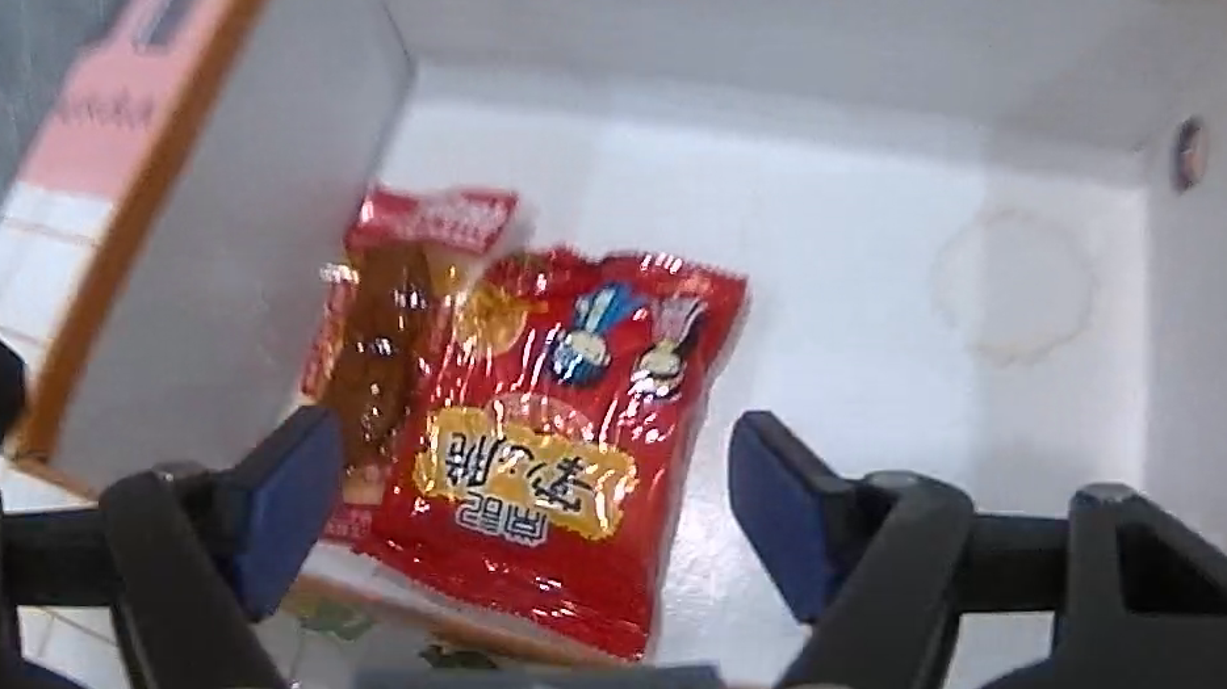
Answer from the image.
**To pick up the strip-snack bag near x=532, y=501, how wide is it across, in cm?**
8.2 centimeters.

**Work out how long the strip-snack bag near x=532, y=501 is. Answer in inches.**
4.7 inches.

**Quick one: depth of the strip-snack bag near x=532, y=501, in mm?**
279 millimeters.

